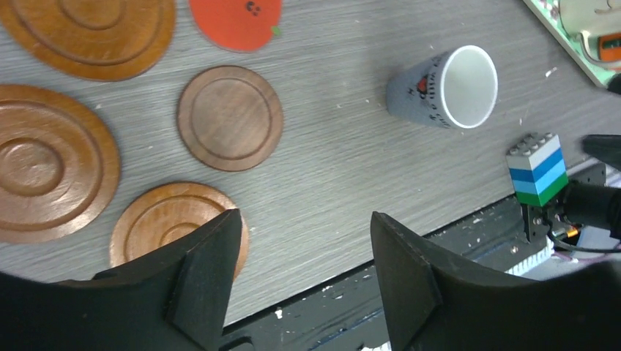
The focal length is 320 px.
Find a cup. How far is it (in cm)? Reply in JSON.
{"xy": [441, 95], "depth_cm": 25.3}
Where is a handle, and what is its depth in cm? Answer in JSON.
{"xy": [583, 34], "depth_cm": 42.4}
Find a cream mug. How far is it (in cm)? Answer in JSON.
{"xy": [589, 16], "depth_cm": 40.3}
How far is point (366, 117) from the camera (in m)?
0.330
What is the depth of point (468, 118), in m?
0.280
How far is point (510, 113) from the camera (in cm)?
42.0
